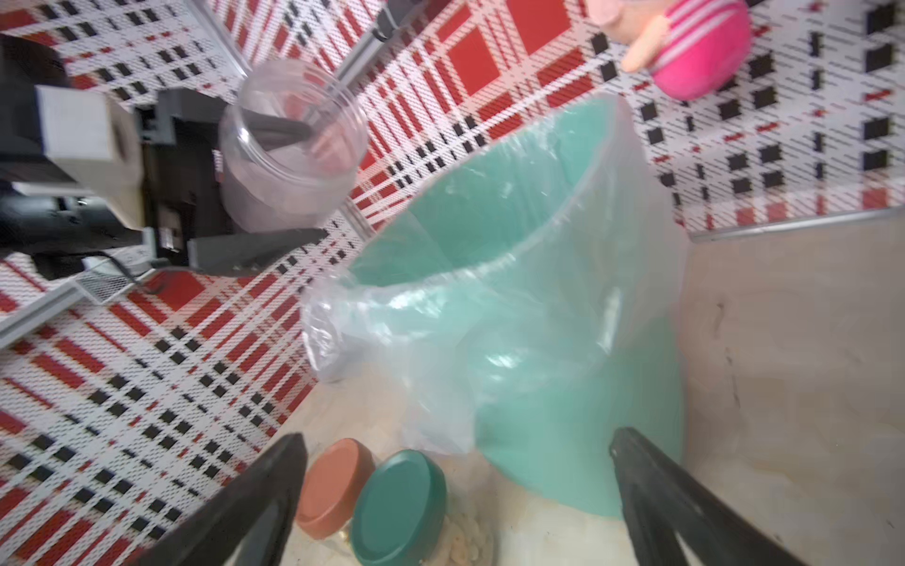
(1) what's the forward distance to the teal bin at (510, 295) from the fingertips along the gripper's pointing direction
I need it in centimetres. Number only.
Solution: 5.4
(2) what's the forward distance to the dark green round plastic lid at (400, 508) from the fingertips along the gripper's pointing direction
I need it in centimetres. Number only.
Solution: 8.6
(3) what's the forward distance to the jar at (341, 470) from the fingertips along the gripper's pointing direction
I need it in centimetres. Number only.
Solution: 14.1
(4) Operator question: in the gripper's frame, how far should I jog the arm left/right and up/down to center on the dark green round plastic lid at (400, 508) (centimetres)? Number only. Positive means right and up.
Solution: (-4.5, -17.5)
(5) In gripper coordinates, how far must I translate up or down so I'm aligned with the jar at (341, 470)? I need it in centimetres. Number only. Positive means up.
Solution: -21.5
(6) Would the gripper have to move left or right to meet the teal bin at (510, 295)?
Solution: right
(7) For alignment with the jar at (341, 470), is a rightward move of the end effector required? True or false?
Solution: false
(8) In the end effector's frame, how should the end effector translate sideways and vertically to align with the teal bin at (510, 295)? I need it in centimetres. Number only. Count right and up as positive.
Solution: (2.2, 2.2)
